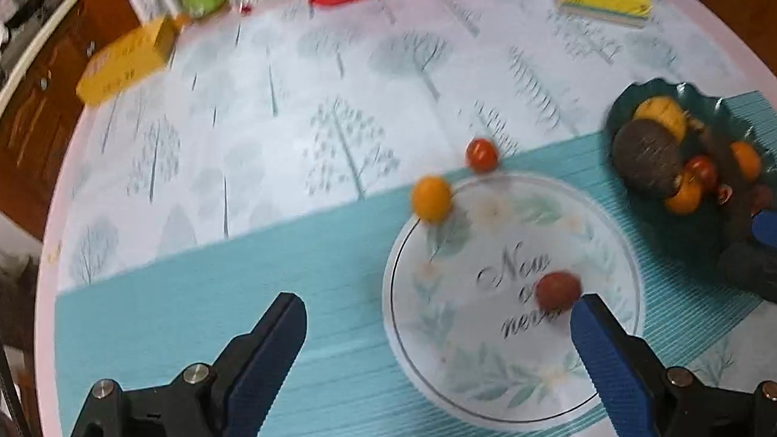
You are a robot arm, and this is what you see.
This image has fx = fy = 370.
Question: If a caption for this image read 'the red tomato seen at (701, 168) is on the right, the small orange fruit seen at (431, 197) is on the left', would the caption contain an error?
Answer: No.

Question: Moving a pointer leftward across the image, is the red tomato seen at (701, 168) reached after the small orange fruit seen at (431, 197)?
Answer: No.

